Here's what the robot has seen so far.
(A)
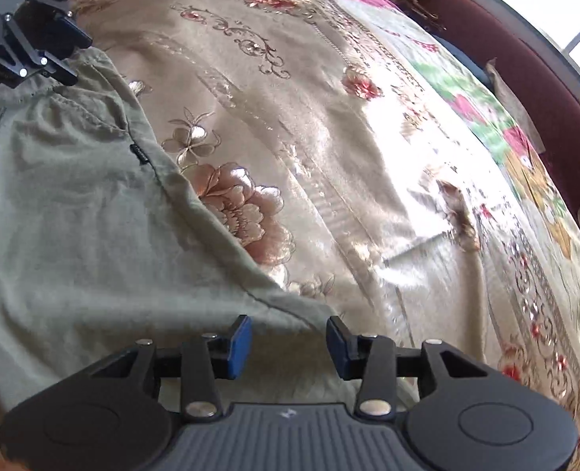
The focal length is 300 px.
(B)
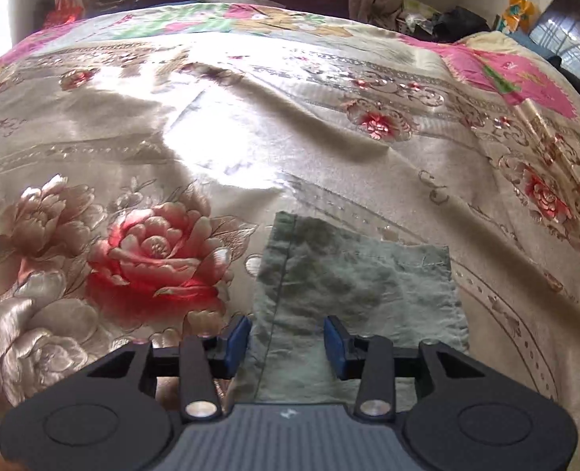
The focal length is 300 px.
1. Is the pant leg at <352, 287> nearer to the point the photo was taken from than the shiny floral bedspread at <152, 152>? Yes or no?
Yes.
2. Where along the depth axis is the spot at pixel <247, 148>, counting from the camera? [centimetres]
~21.7cm.
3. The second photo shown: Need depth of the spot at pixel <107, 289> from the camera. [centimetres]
~13.5cm.
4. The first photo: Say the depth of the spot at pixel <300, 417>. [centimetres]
~5.1cm.
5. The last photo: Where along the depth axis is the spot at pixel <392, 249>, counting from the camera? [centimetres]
~16.0cm.
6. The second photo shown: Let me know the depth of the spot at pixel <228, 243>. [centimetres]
~16.2cm.
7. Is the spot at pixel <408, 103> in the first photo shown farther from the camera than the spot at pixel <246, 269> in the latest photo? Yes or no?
Yes.
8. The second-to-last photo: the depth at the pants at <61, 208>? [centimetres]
~16.0cm.
